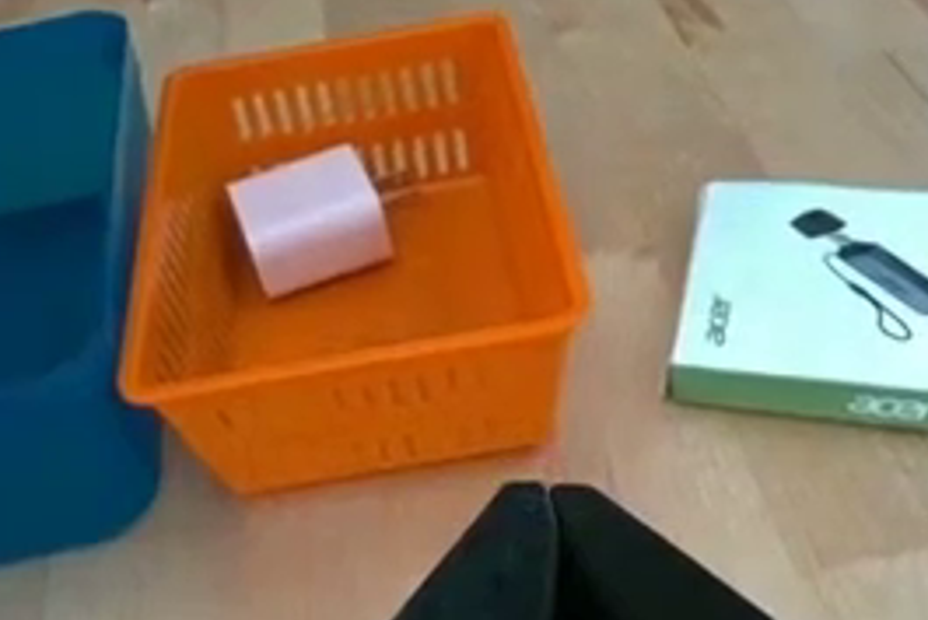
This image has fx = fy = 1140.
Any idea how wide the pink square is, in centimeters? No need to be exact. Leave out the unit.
5

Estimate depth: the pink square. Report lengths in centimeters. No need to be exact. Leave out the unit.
35

